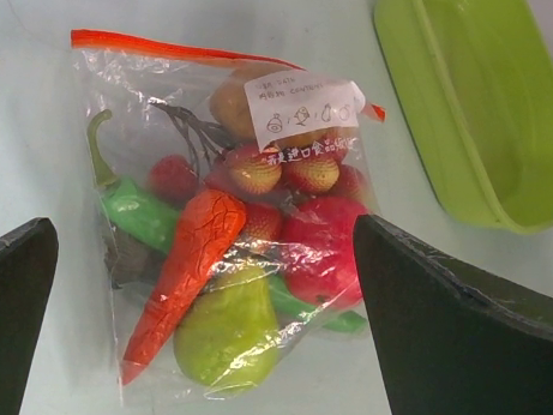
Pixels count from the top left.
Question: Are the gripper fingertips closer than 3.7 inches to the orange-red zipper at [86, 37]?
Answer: No

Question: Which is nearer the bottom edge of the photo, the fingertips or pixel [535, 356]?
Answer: Pixel [535, 356]

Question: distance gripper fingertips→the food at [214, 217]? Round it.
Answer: 7 inches

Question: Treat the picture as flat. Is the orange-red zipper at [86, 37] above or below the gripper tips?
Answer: Above

